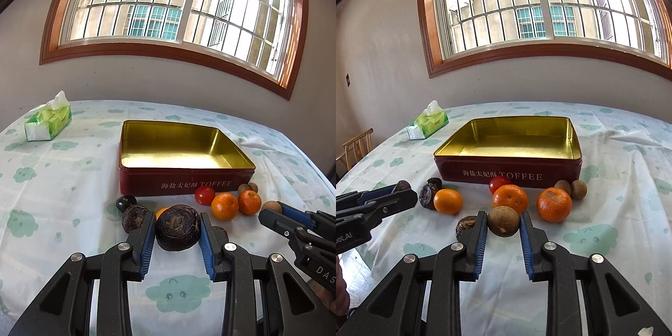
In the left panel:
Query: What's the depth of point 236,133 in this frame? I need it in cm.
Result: Relative to the camera, point 236,133 sits at a depth of 54.9 centimetres.
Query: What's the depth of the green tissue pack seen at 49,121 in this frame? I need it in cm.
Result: Relative to the camera, the green tissue pack seen at 49,121 sits at a depth of 29.5 centimetres.
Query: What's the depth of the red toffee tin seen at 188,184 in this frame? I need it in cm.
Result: Relative to the camera, the red toffee tin seen at 188,184 sits at a depth of 23.8 centimetres.
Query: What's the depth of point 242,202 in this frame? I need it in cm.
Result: Relative to the camera, point 242,202 sits at a depth of 22.6 centimetres.
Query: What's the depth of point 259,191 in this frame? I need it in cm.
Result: Relative to the camera, point 259,191 sits at a depth of 28.3 centimetres.
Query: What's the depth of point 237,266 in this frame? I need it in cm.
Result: Relative to the camera, point 237,266 sits at a depth of 5.9 centimetres.
